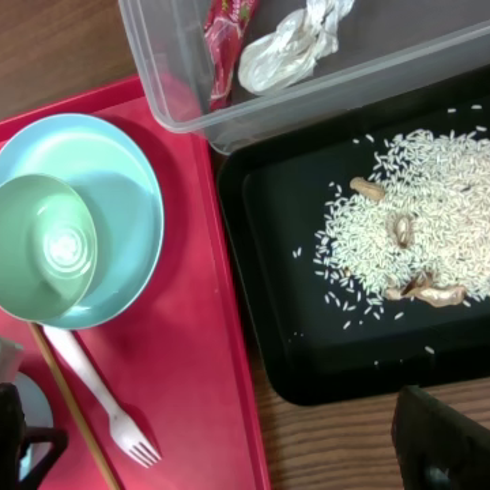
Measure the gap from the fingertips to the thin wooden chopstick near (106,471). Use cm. 34.7 centimetres.
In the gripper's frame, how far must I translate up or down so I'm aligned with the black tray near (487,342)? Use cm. It's 11.5 centimetres down in the gripper's frame.
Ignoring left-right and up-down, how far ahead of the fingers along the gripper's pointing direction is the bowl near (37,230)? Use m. The bowl near (37,230): 0.298 metres.
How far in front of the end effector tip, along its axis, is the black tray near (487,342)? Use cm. 17.6 centimetres forward.
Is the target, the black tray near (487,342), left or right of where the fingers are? Easy: right.
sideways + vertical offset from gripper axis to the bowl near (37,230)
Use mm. It's 156 millimetres left and 84 millimetres down in the gripper's frame.
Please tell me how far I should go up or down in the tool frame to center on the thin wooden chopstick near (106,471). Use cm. Move 27.2 centimetres down.
